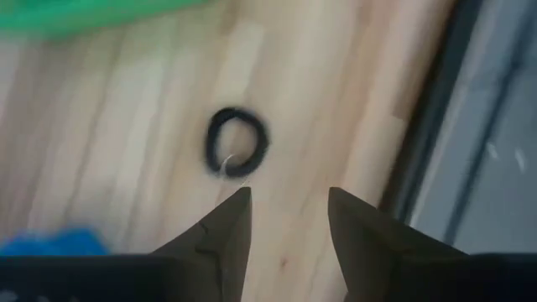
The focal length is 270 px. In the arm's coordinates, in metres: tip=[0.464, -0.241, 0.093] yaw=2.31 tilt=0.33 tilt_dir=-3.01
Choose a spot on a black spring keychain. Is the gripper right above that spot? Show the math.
Black spring keychain: at (236, 171)
Going straight down, the gripper lands at: (256, 166)
Gap right in the picture ≈ -0.015 m
Gap up in the picture ≈ -0.004 m
Picture right, in the arm's axes = (cos(yaw), sin(yaw)) = (cos(2.31), sin(2.31)) = (-0.674, 0.739)
Picture up, in the arm's axes = (-sin(yaw), cos(yaw)) = (-0.739, -0.674)
Move = gap right * picture right + gap up * picture up = -0.015 * (-0.674, 0.739) + (-0.004) * (-0.739, -0.674) = (0.013, -0.008) m
Target = tip + move = (0.464, -0.241) + (0.013, -0.008) = (0.477, -0.249) m
Distance to move = sqrt(0.013^2 + (-0.008)^2) = 0.015 m
Lined up (within 0.02 m)? 0.015 < 0.02, so yes
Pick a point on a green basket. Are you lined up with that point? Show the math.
Green basket: at (34, 17)
Going straight down, the gripper lands at: (256, 166)
Gap right in the picture ≈ -0.113 m
Gap up in the picture ≈ 0.080 m
Picture right, in the arm's axes = (cos(yaw), sin(yaw)) = (cos(2.31), sin(2.31)) = (-0.674, 0.739)
Picture up, in the arm's axes = (-sin(yaw), cos(yaw)) = (-0.739, -0.674)
Move = gap right * picture right + gap up * picture up = -0.113 * (-0.674, 0.739) + 0.080 * (-0.739, -0.674) = (0.017, -0.137) m
Target = tip + move = (0.464, -0.241) + (0.017, -0.137) = (0.481, -0.378) m
Distance to move = sqrt(0.017^2 + (-0.137)^2) = 0.138 m
Lined up (within 0.02 m)? 0.138 >= 0.02, so no
